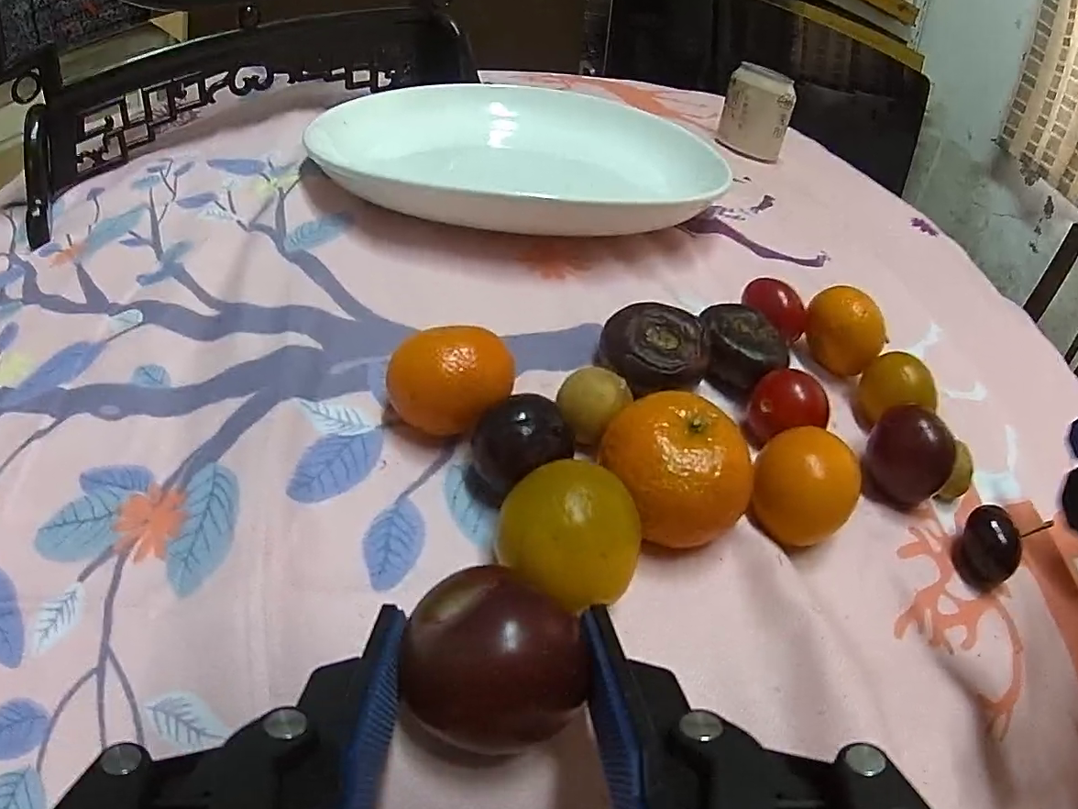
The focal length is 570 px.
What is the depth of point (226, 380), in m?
0.183
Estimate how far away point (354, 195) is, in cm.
27.3
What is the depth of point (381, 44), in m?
0.382
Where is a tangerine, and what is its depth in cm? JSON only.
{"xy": [844, 321], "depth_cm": 20.2}
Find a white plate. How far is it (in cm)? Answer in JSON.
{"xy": [478, 155], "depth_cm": 32.7}
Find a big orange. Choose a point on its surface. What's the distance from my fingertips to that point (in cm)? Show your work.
Where the fingertips would meet: pixel (489, 621), depth ≈ 13.1 cm
Big orange: pixel (676, 449), depth ≈ 14.2 cm
Ahead = object depth - fingertip depth = 14.2 - 13.1 = 1.1 cm
Right of the fingertips ≈ 4.9 cm
Down from the fingertips ≈ -4.1 cm
Straight-line distance = √(ahead² + right² + down²) = √(1.1² + 4.9² + (-4.1)²) = 6.5 cm
